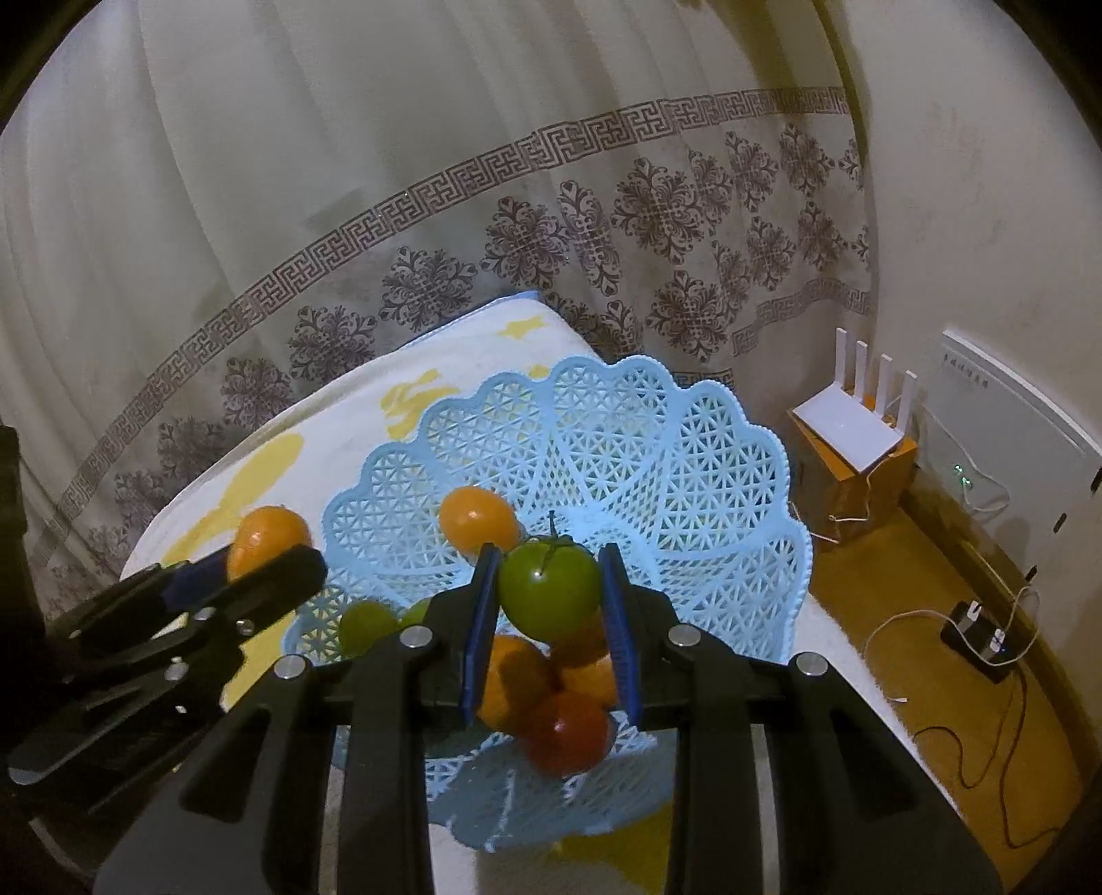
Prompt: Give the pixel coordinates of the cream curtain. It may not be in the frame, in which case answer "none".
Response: (x=345, y=207)

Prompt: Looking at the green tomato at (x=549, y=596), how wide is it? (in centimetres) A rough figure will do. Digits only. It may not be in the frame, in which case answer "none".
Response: 3

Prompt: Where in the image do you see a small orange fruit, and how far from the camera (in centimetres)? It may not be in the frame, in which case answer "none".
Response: (x=479, y=517), 20 cm

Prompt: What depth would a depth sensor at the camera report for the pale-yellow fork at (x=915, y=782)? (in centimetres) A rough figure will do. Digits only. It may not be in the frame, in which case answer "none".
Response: none

